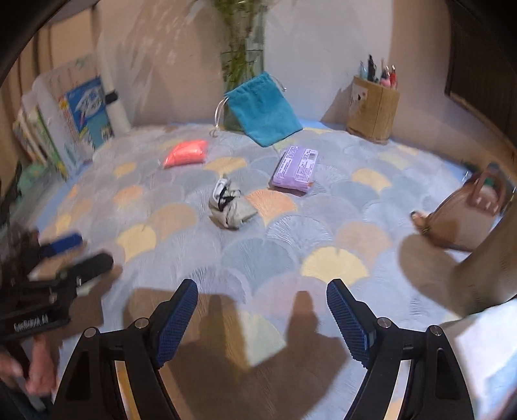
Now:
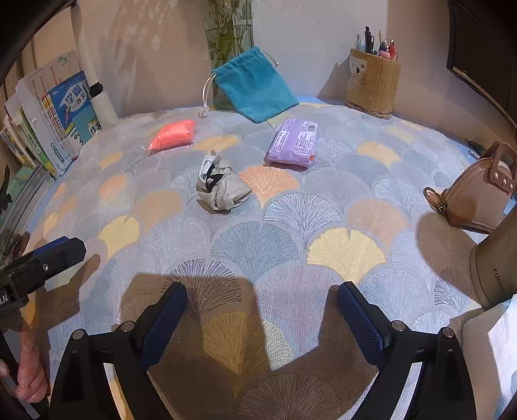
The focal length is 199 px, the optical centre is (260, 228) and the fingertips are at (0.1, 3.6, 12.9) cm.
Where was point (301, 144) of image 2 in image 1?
[302, 172]
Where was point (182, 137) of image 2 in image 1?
[195, 156]
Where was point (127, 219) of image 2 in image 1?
[144, 228]
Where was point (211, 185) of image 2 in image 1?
[223, 205]
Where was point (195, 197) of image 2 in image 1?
[207, 214]
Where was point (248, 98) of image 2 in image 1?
[257, 121]
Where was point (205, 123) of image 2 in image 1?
[215, 143]
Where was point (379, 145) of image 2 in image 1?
[373, 172]
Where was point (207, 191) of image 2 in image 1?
[219, 209]
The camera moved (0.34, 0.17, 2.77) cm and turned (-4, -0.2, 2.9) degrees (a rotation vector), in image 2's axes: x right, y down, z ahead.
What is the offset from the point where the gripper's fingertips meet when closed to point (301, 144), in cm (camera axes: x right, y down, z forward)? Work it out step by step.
In image 1: (302, 172)
Lens distortion: too large to triangulate
Estimated depth ≈ 17.0 cm
Right of the camera ≈ 3.8 cm
Down from the camera ≈ -7.7 cm
Offset = (right, down, depth) - fingertips = (3.8, -7.7, 17.0) - (0.1, 3.6, 12.9) = (3.7, -11.3, 4.1) cm
Would closing now pinch that exact spot? no
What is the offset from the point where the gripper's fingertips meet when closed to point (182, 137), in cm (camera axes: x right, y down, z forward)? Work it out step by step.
In image 1: (195, 156)
Lens distortion: too large to triangulate
Estimated depth ≈ 21.2 cm
Right of the camera ≈ -9.6 cm
Down from the camera ≈ -11.1 cm
Offset = (right, down, depth) - fingertips = (-9.6, -11.1, 21.2) - (0.1, 3.6, 12.9) = (-9.7, -14.7, 8.3) cm
Would closing now pinch that exact spot? no
